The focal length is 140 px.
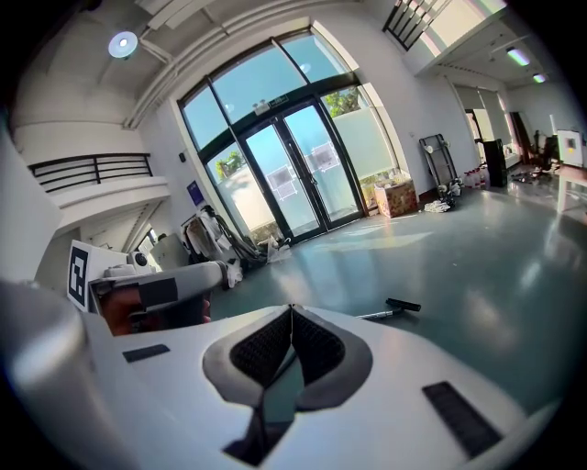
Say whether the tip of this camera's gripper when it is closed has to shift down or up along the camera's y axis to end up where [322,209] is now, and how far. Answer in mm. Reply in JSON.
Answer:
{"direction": "up", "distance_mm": 597}

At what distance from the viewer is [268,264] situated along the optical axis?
8.461ft

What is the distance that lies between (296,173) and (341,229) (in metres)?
1.36

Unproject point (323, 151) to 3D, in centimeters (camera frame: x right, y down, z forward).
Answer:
(54.8, -155.9, 225.0)

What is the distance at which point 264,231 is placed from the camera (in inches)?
117.43

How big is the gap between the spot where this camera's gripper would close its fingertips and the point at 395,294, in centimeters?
120.8

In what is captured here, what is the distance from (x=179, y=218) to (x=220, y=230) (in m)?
1.33

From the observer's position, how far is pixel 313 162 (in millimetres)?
2332

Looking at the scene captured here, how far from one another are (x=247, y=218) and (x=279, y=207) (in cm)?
77.0

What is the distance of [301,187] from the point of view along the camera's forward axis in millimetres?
2524

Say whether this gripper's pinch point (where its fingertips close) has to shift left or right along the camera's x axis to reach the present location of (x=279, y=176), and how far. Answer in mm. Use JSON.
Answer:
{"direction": "left", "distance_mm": 253}

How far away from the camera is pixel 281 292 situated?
1647 millimetres

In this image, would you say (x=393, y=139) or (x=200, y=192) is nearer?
(x=393, y=139)

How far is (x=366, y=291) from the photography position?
109.0 cm

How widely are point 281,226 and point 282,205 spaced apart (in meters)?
0.44

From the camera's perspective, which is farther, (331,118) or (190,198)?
(190,198)

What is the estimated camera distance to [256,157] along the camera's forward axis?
7.891ft

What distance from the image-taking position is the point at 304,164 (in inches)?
92.57

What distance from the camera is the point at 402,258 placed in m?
1.19

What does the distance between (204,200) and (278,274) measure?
6.852 feet

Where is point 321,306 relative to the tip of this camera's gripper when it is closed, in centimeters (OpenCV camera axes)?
(26.7, 57.1, 107.7)

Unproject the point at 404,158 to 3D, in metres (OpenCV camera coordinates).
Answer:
(1.947, -1.399, 1.852)

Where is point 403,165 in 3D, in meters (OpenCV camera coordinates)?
(2.006, -1.319, 1.969)

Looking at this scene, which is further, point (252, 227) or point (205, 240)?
point (252, 227)

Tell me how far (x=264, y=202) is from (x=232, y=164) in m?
1.04
